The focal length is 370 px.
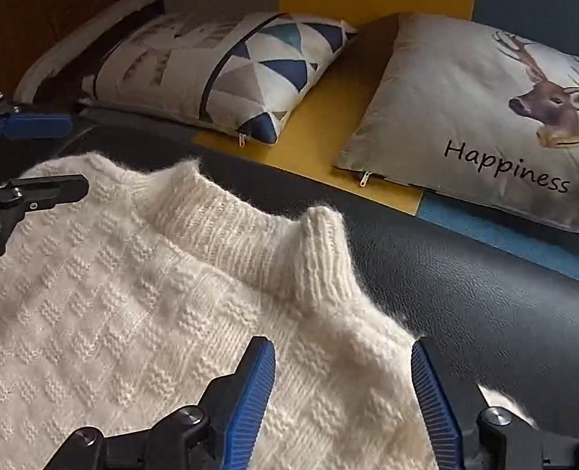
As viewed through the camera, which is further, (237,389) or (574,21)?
(574,21)

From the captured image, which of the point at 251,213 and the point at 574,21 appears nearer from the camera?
the point at 251,213

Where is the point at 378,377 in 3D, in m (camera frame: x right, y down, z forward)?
(0.037, 0.062, 0.147)

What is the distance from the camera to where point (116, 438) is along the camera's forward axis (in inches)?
2.89

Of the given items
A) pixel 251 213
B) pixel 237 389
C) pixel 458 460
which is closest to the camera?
pixel 458 460

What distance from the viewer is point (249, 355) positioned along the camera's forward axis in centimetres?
10.4

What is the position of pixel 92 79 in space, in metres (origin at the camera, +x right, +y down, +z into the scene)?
(-0.427, -0.324, 0.647)

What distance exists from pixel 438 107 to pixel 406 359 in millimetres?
366

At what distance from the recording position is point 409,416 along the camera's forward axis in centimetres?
13.5

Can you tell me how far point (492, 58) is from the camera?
394 mm

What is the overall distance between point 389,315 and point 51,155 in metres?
0.365

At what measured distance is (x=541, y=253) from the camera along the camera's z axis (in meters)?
0.377

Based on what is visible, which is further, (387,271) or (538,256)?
(538,256)

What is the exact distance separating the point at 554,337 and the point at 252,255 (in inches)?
6.78

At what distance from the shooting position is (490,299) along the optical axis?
177 millimetres

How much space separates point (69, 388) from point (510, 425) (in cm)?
20.2

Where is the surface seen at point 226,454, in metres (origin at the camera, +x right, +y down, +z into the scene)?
(-0.015, 0.048, 0.069)

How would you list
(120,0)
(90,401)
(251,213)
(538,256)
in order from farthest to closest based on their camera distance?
1. (120,0)
2. (538,256)
3. (251,213)
4. (90,401)

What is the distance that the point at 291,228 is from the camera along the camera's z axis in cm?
19.3

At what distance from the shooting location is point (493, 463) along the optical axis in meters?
0.058

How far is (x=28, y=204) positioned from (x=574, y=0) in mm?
709

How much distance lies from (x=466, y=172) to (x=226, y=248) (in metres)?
0.338

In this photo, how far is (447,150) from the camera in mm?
413
